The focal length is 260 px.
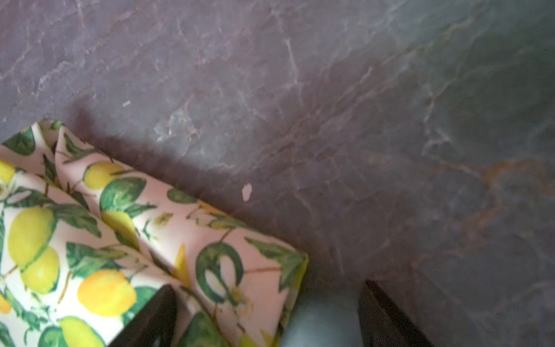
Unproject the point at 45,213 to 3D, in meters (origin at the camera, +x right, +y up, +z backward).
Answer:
(-0.104, -0.016, -0.112)

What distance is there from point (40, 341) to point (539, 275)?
0.617 ft

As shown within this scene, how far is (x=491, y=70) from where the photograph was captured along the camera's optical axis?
0.093m

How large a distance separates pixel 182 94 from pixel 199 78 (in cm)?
1.3

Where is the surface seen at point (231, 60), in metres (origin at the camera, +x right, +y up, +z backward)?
(-0.024, 0.055, -0.130)

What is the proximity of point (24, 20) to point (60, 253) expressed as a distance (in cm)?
22.6

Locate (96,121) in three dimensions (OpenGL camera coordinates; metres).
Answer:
(-0.119, 0.033, -0.162)

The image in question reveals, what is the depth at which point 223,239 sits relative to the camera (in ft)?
0.329

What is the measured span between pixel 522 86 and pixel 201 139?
13.1 cm

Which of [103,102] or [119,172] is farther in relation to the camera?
[103,102]

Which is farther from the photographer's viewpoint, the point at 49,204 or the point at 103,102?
the point at 103,102

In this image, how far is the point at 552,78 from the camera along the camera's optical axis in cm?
8.8

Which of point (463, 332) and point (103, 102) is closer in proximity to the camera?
point (463, 332)

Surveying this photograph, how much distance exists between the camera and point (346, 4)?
0.111m

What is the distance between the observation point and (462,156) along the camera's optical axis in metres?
0.095

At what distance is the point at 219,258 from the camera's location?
0.096 metres

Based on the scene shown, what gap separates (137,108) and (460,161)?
0.162 metres

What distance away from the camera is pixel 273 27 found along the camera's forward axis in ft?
0.403

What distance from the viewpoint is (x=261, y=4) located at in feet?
0.412

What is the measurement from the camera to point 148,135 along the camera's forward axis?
0.146 meters

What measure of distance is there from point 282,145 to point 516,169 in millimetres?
82

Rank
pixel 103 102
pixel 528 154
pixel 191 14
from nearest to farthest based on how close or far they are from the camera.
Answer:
1. pixel 528 154
2. pixel 191 14
3. pixel 103 102

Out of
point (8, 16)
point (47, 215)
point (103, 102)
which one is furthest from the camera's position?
point (8, 16)
